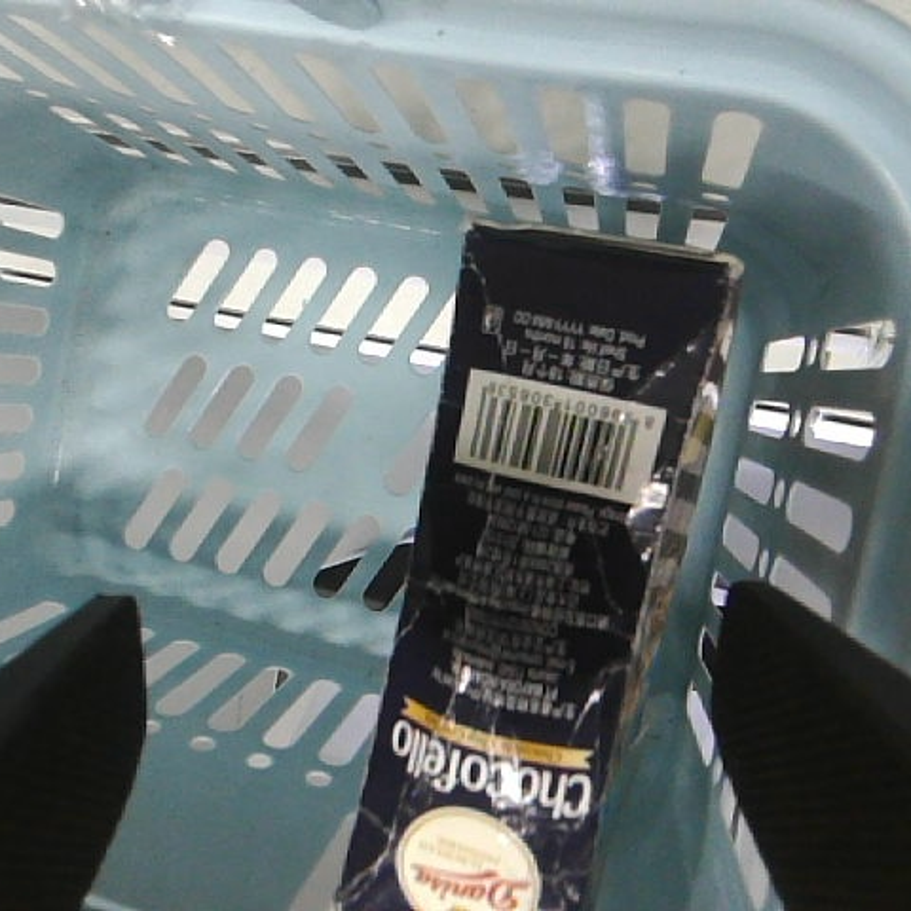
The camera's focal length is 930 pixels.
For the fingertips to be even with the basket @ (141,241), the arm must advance 22.4 cm.
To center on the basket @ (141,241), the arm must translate left.
